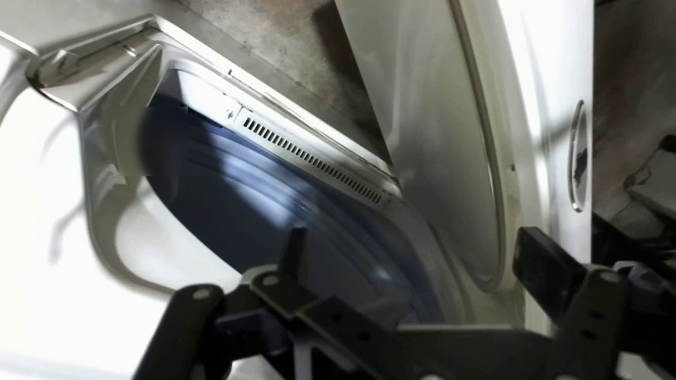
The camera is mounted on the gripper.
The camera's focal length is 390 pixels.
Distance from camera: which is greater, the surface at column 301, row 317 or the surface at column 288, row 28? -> surface at column 288, row 28
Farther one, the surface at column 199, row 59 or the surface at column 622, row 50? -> surface at column 622, row 50
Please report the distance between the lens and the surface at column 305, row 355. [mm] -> 95
